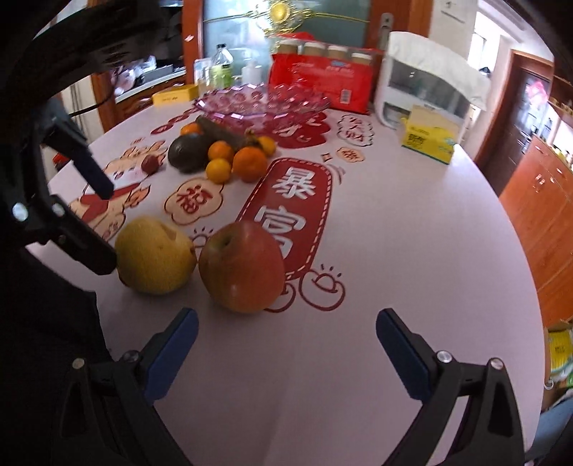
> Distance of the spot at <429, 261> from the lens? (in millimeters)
219
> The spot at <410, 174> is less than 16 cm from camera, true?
No.
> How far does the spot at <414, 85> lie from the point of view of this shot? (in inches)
14.3
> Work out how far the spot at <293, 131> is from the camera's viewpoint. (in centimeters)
39.2
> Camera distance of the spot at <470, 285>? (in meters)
0.199
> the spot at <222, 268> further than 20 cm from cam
No.
